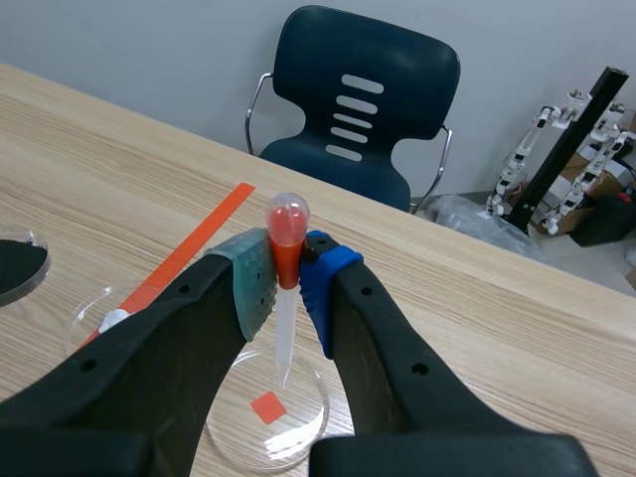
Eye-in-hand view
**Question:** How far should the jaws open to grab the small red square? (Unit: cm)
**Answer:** 1.8 centimeters.

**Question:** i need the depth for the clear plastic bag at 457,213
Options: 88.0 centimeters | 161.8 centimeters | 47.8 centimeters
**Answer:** 161.8 centimeters

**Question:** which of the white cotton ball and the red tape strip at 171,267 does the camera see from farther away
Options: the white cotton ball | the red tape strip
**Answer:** the red tape strip

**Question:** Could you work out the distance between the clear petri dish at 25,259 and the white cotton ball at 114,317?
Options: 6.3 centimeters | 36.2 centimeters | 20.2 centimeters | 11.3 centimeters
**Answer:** 11.3 centimeters

